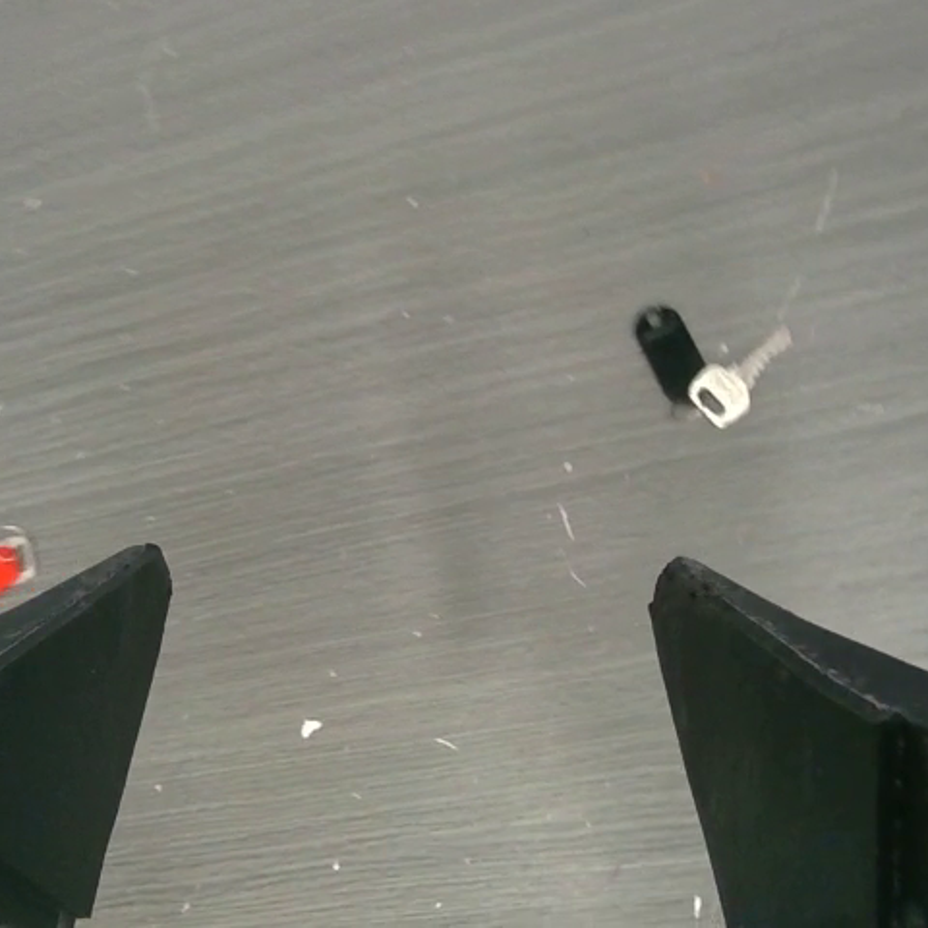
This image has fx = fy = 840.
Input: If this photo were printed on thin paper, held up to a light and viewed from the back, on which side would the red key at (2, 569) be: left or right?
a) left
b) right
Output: b) right
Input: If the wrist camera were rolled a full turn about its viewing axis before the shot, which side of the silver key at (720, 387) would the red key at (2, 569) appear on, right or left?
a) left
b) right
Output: a) left
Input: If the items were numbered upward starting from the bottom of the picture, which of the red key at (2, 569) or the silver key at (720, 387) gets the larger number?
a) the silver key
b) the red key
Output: a) the silver key
